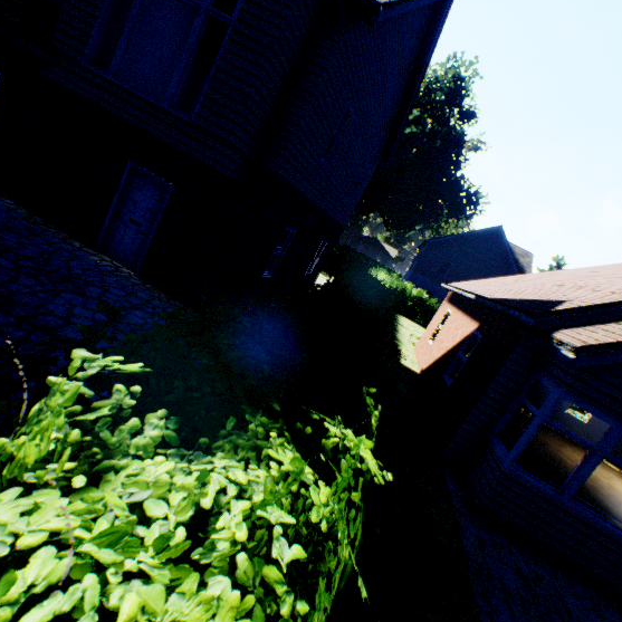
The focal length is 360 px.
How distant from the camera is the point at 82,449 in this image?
3.65ft

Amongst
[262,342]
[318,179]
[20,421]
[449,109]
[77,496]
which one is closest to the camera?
[77,496]

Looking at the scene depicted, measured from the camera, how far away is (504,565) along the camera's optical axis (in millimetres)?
5172

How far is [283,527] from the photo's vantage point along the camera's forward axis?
3.98ft

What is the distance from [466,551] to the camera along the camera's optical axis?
5.06 m

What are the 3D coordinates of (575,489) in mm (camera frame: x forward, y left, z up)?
(5707, -4348, -2928)

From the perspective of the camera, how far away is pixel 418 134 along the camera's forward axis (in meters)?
35.6

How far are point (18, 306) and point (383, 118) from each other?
1237cm

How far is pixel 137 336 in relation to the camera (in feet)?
5.63

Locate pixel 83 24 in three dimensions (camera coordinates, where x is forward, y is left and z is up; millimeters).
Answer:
(6718, 4183, 5293)

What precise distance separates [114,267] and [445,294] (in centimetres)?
3330

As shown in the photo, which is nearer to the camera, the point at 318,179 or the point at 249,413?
the point at 249,413

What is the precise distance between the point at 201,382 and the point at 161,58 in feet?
61.5

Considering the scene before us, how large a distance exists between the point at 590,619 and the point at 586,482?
766cm

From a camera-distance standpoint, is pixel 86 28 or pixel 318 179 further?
pixel 318 179

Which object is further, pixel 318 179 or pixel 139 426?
pixel 318 179

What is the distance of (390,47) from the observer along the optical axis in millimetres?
9467

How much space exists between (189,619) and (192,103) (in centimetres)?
2122

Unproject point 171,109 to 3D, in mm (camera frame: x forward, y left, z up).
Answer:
(6514, 2500, 3624)

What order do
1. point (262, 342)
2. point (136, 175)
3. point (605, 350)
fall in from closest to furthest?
point (262, 342), point (605, 350), point (136, 175)

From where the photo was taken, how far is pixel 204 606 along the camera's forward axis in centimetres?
82

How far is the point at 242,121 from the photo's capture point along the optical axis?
20.8 ft

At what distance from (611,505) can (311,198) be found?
12.5 metres
